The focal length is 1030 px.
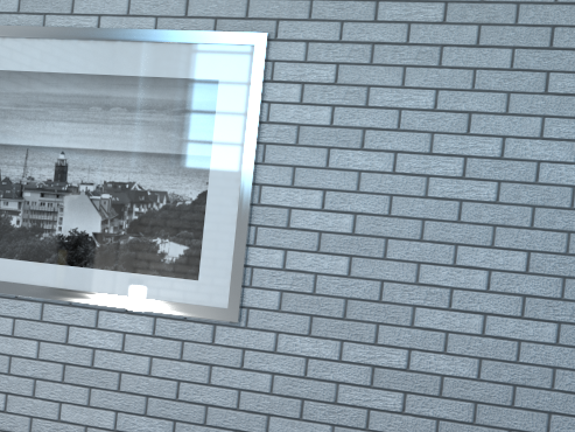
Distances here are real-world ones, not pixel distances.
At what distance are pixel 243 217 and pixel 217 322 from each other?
0.38 metres

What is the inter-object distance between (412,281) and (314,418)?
576 millimetres

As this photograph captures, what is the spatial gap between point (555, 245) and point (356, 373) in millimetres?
779

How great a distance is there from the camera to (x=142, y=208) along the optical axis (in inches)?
148

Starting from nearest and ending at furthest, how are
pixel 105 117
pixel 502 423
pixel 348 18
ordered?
pixel 502 423 → pixel 348 18 → pixel 105 117

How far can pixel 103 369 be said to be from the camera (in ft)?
12.4

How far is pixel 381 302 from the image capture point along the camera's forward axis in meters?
3.44

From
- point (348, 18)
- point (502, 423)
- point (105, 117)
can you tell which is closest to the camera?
point (502, 423)

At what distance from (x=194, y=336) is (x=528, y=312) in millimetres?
1177

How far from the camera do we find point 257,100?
363 centimetres

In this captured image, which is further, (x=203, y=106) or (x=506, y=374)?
(x=203, y=106)

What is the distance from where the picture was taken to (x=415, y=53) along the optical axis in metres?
3.46

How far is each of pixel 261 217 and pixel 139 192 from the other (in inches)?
18.9

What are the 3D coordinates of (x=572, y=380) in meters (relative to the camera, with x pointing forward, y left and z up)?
(3.20, -0.90, -0.51)

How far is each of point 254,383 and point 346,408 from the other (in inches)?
13.5

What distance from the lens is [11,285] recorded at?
154 inches

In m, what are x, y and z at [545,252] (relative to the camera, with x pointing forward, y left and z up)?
(3.26, -0.82, -0.12)

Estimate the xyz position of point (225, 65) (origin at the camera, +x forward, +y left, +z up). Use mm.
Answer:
(3686, 216, 525)

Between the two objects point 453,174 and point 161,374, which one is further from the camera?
point 161,374

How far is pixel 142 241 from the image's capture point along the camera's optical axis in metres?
3.75

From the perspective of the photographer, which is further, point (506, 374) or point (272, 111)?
point (272, 111)

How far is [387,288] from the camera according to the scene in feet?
11.3

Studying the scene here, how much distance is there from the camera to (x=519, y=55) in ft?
11.0
